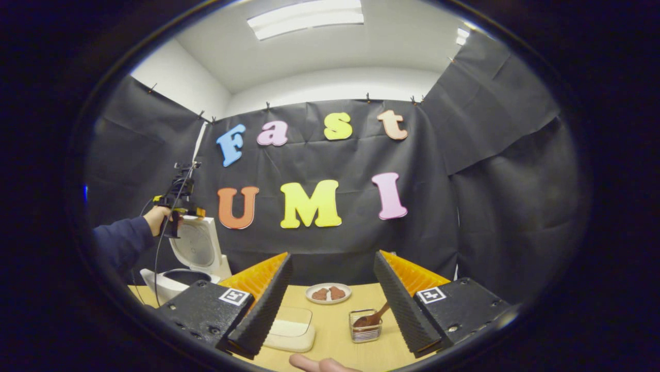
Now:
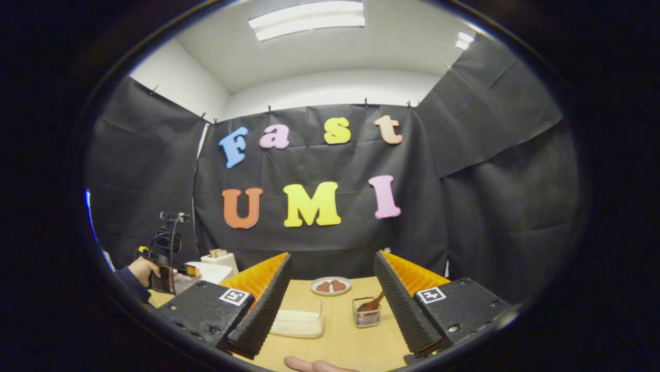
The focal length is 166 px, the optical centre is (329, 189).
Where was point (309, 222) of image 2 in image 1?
[307, 223]
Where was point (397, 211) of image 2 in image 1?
[403, 211]
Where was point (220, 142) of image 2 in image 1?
[218, 140]
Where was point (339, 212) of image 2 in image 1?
[340, 212]
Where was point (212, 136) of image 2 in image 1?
[210, 135]
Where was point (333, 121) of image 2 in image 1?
[334, 116]
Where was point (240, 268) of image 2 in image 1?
[235, 272]
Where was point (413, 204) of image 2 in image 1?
[420, 204]
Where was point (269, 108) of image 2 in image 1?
[267, 105]
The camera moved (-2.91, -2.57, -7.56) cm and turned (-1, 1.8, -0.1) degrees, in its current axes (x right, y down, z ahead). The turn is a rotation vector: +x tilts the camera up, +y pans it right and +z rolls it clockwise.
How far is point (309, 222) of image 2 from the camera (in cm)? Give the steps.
In image 1: (307, 223)
Lens distortion: small
Without the rotation = (307, 223) rotated by (1, -1.8, 0.1) degrees = (302, 220)
Disparity in x = 302 - 309 = -7 px, too small to triangulate
Estimated depth ≈ 96.1 cm
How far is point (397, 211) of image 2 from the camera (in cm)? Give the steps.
In image 1: (403, 211)
Lens distortion: small
Without the rotation = (403, 211) rotated by (1, -1.8, 0.1) degrees = (397, 208)
Disparity in y = 208 - 211 = -3 px, too small to triangulate
Estimated depth ≈ 94.0 cm
